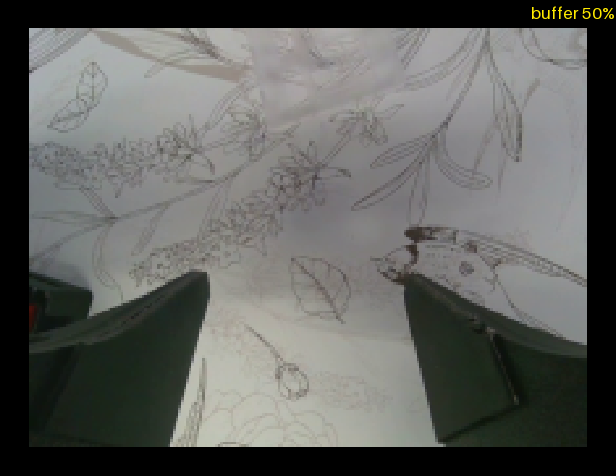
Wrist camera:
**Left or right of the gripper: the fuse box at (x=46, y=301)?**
Left.

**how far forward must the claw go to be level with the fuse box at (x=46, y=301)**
About 27 millimetres, forward only.

